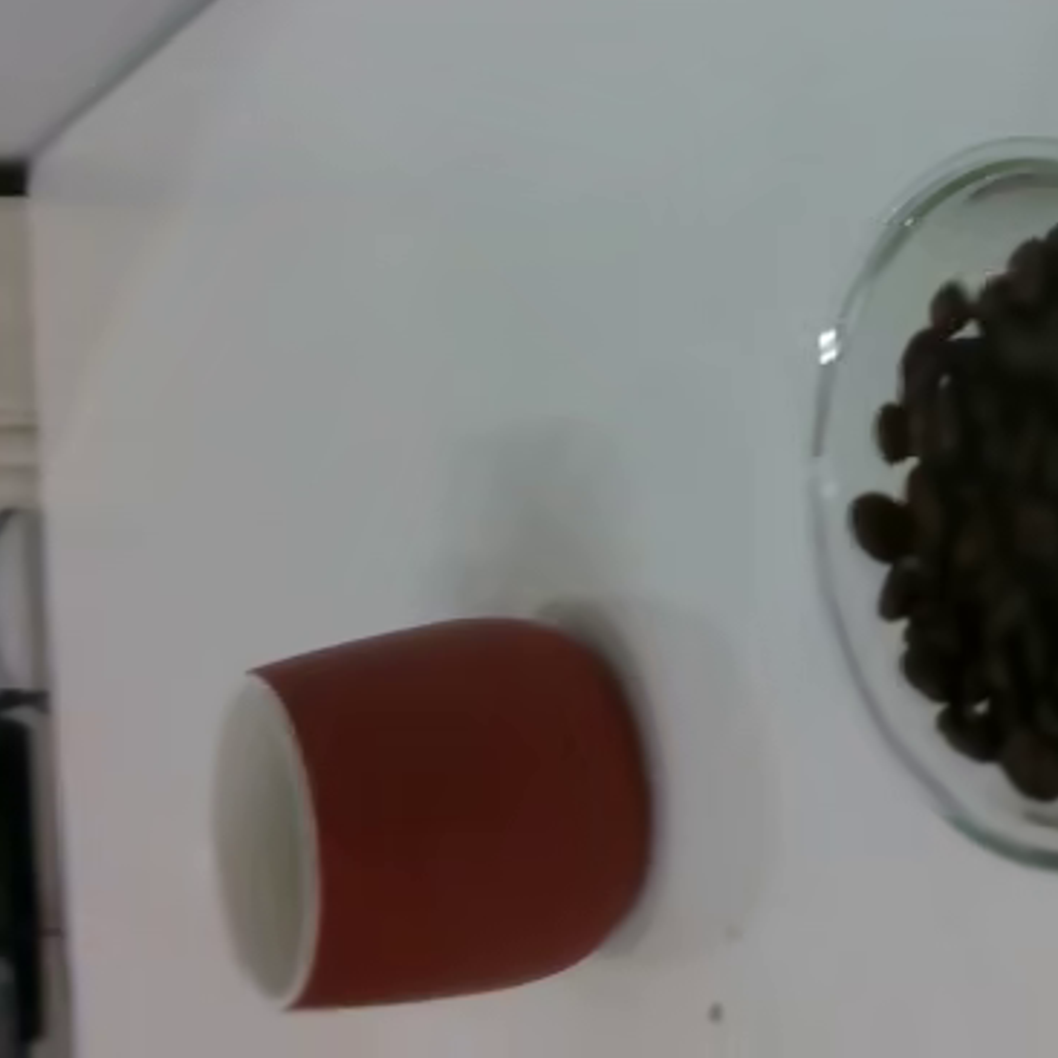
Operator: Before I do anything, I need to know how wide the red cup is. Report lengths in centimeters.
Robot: approximately 10.9 cm
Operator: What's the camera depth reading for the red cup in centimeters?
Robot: approximately 40.8 cm
